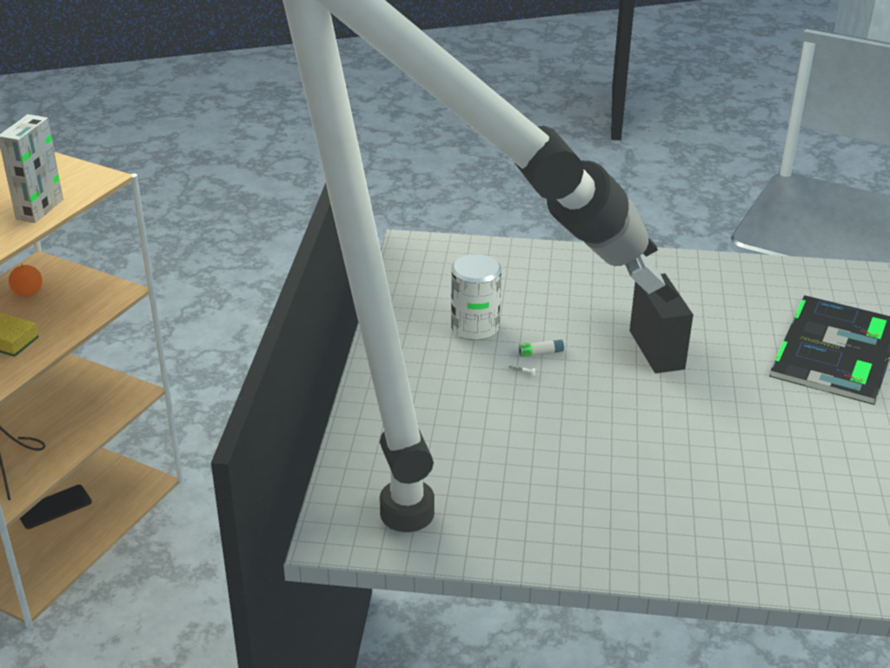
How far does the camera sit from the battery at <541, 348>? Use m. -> 1.83 m.
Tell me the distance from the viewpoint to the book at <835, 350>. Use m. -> 1.83 m.
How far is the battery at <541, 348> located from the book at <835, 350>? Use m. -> 0.43 m.
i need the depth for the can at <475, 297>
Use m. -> 1.82 m.
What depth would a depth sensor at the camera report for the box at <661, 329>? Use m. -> 1.76 m.
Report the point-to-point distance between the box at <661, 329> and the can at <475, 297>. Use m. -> 0.27 m.
